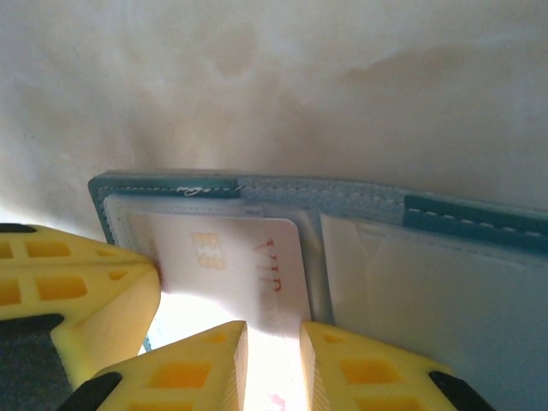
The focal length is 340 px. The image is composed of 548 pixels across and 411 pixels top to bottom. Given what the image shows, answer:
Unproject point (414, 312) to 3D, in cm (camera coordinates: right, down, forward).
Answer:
(3.3, 2.5, 7.9)

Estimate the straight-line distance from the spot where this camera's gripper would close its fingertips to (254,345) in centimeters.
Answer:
1.6

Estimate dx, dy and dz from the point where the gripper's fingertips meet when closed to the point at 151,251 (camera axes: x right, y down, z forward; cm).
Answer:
(-3.9, -2.2, 1.1)

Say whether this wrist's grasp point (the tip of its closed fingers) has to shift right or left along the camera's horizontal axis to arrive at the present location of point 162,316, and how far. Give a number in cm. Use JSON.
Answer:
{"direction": "left", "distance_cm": 3.9}

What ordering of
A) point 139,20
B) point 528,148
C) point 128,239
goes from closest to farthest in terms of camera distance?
point 528,148, point 139,20, point 128,239

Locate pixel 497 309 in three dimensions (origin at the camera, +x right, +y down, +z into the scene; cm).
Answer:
(4.7, 2.1, 7.1)

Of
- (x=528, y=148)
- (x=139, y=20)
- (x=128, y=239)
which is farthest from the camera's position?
(x=128, y=239)

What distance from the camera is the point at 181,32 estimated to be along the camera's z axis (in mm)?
79

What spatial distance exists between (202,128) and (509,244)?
74 mm

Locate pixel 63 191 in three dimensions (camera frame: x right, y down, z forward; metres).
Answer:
(-0.080, -0.007, 0.127)

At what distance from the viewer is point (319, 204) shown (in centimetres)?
7.8

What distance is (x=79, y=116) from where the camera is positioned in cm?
10.6

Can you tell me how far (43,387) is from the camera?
68 millimetres

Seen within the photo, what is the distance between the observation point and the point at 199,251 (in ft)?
0.319

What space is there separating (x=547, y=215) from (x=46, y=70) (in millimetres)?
136

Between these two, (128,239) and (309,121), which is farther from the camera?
(128,239)

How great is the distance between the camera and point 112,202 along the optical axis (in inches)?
4.13

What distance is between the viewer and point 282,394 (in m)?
0.111

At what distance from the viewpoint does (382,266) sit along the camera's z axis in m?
0.078

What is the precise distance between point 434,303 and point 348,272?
0.80 inches

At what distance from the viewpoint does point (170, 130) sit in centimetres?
9.2

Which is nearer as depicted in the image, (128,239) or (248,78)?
(248,78)

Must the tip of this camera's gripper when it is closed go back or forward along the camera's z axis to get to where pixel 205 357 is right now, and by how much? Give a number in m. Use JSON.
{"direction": "back", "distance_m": 0.023}

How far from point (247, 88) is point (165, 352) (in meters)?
0.061

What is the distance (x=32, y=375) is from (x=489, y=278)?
9.4 cm

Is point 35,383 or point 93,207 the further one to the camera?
point 93,207

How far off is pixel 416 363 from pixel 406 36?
0.063 meters
